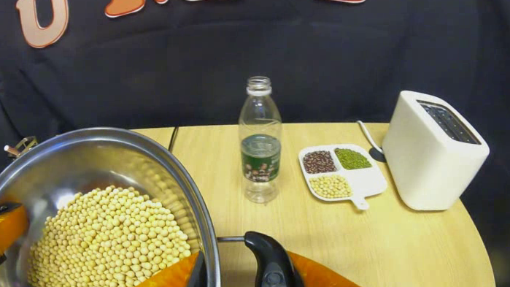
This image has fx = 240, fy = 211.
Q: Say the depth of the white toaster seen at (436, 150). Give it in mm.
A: The camera is 246 millimeters from the white toaster seen at (436, 150).
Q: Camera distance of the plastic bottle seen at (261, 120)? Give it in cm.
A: 29.3 centimeters or so.
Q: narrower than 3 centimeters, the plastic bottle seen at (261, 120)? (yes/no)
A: No.
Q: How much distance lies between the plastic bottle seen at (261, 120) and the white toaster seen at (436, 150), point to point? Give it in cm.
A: About 25.7 centimeters apart.
